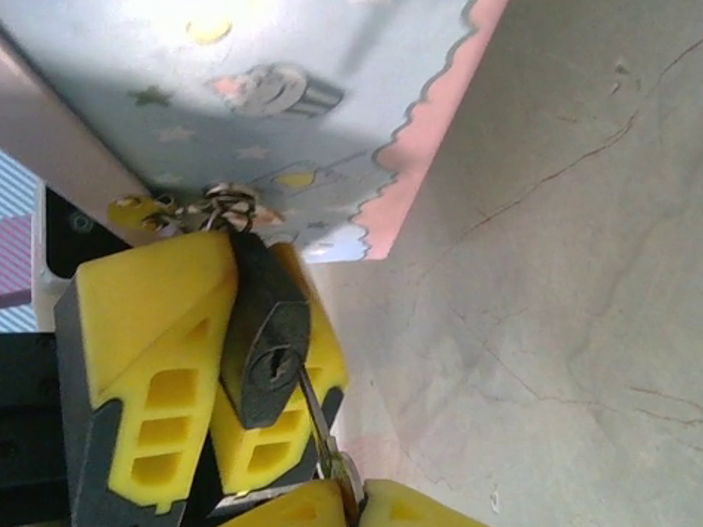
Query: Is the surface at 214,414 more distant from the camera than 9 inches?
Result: No
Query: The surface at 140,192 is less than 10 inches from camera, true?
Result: Yes
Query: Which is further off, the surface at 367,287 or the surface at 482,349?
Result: The surface at 367,287
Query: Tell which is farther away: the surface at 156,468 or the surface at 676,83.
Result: The surface at 156,468
